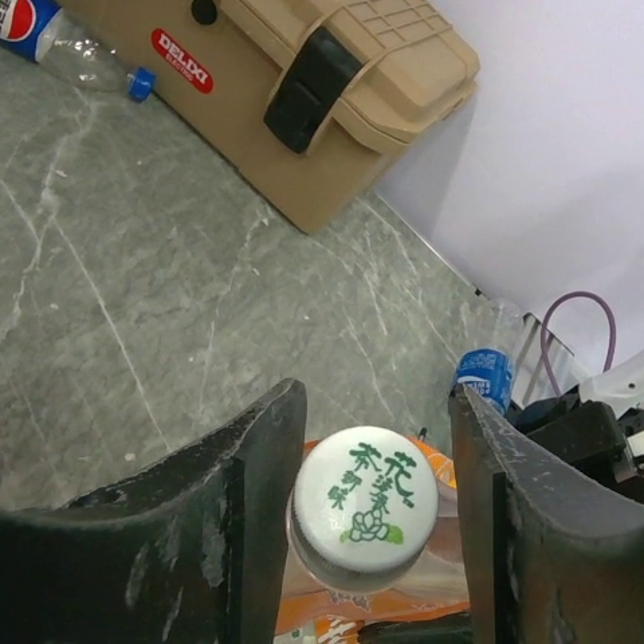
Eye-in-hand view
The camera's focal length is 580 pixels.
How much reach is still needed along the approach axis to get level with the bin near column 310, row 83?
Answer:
Around 403 millimeters.
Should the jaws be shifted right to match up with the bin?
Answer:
Nope.
